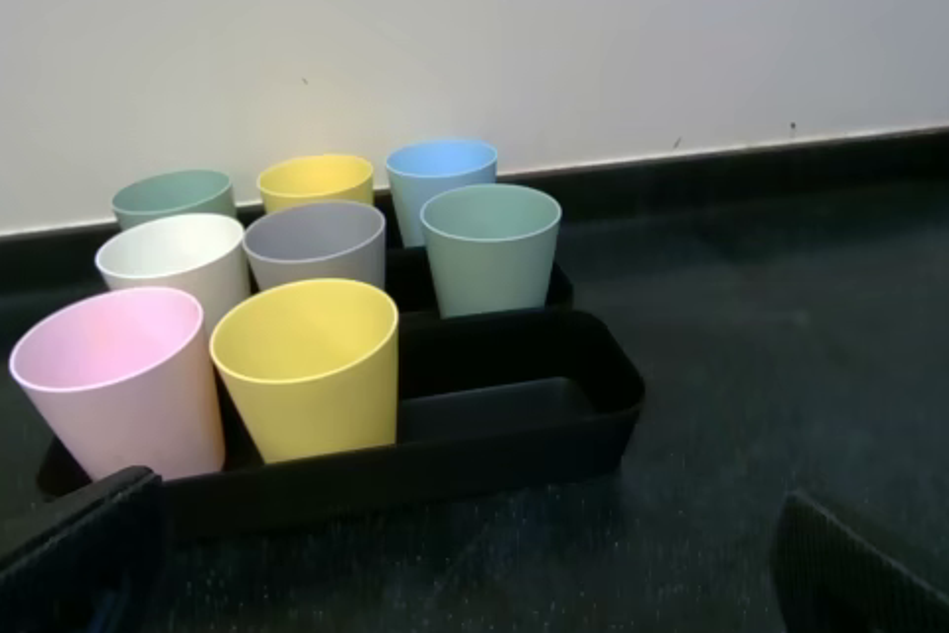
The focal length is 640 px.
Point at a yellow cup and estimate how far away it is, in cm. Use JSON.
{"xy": [302, 348], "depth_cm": 29.1}
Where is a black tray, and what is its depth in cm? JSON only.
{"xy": [517, 381], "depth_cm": 35.2}
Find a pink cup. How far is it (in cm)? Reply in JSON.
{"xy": [109, 361], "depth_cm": 28.4}
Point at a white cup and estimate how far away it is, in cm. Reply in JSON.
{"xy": [180, 253], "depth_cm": 35.6}
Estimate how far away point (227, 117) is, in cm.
44.9
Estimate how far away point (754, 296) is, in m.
0.424
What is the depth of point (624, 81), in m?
0.484
